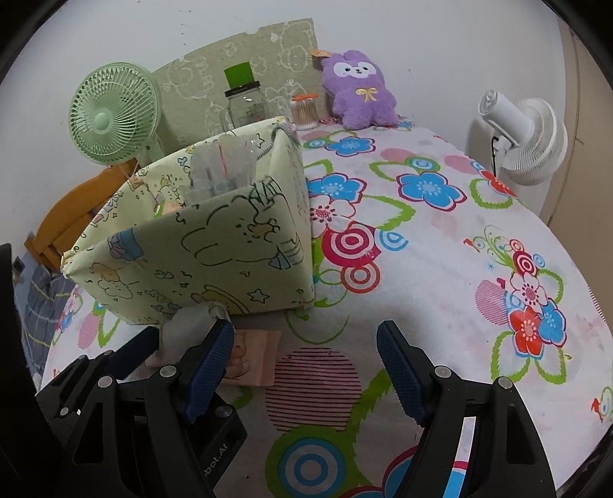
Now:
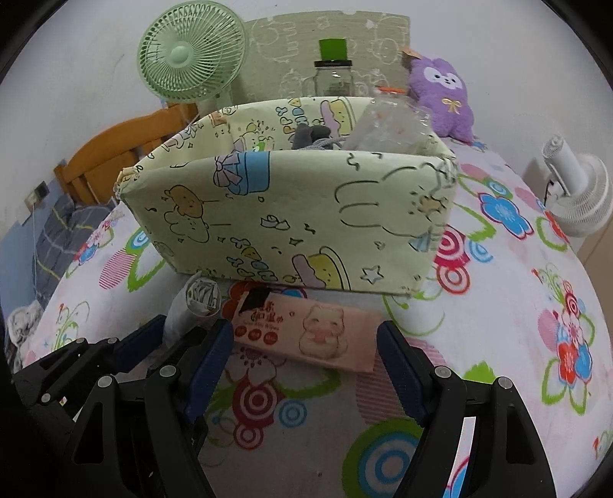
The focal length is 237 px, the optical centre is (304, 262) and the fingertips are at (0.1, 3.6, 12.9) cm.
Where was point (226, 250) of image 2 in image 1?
[147, 300]
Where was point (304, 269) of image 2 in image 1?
[205, 303]
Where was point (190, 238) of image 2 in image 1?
[121, 296]
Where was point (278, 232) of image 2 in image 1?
[169, 280]
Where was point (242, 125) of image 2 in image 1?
[157, 182]
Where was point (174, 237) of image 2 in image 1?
[111, 298]
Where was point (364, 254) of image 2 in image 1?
[240, 283]
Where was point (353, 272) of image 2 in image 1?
[242, 298]
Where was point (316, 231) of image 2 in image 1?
[191, 275]
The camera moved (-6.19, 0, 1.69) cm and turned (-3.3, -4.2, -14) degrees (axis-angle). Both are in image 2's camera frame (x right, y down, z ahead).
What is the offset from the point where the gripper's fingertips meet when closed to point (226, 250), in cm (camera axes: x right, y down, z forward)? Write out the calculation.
In image 1: (147, 300)
Lens distortion: too large to triangulate
Depth by eye ≈ 14.1 cm
Right of the camera ≈ -4.9 cm
Down from the camera ≈ -0.7 cm
Offset = (right, down, depth) - fingertips = (-4.9, -0.7, 14.1) - (0.1, 3.6, 12.9) = (-5.0, -4.3, 1.2) cm
Is that point where the fingertips would close? no
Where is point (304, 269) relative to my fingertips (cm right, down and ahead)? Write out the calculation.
In image 1: (205, 303)
Lens distortion: too large to triangulate
Depth by eye ≈ 14.2 cm
Right of the camera = (x - centre x) · depth / focal length = (304 - 304) · 14.2 / 237 = 0.0 cm
Down from the camera = (y - centre y) · depth / focal length = (269 - 262) · 14.2 / 237 = 0.4 cm
Offset = (right, down, depth) - fingertips = (0.0, 0.4, 14.2) - (0.1, 3.6, 12.9) = (-0.1, -3.2, 1.3) cm
Is that point where the fingertips would close? no
